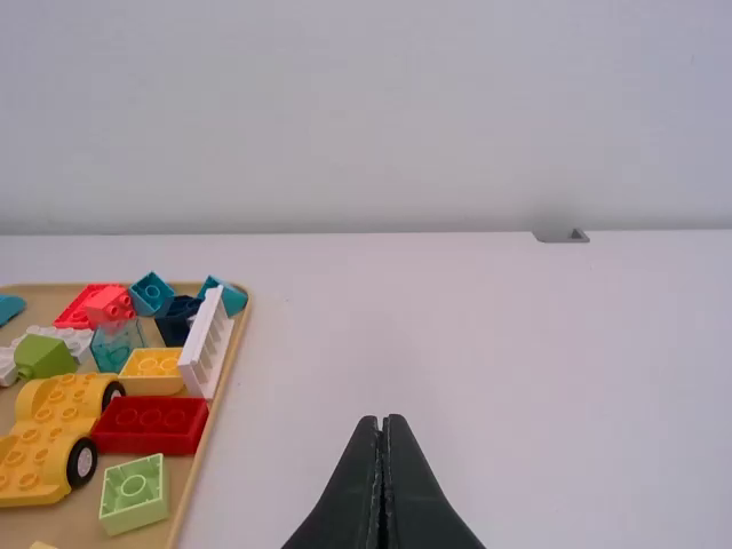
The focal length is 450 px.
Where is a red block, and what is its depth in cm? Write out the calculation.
Position in the image: (151, 424)
Edge pixels: (97, 423), (204, 427)
Apparent size = sqrt((204 - 97)^2 + (427 - 423)^2) = 107 px
Physical size ≈ 6.8 cm
Depth = focal length * physical size / apparent size = 450 * 6.8 / 107 = 28.6 cm
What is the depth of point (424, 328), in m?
0.407
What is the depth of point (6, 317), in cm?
39.8
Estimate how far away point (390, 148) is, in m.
0.534
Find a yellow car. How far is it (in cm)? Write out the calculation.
Position in the image: (47, 434)
Edge pixels: (28, 506), (77, 374)
Apparent size = sqrt((77 - 28)^2 + (506 - 374)^2) = 141 px
Physical size ≈ 9.4 cm
Depth = focal length * physical size / apparent size = 450 * 9.4 / 141 = 30.0 cm
